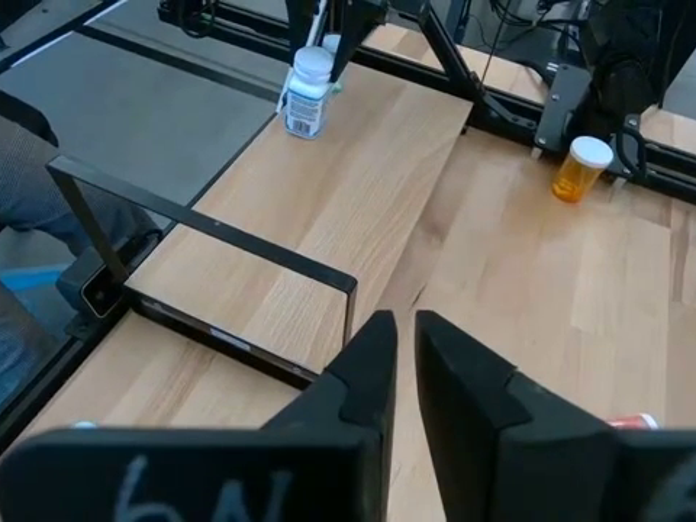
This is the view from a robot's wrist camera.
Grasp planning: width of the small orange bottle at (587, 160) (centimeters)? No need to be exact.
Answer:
4 centimeters
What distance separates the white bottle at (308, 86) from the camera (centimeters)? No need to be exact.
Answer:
47 centimeters
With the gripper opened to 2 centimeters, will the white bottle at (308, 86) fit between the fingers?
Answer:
no
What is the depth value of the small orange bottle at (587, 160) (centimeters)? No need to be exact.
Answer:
51 centimeters
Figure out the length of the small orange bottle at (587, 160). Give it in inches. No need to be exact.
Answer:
3 inches
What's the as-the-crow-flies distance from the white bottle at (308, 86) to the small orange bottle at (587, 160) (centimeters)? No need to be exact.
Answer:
31 centimeters
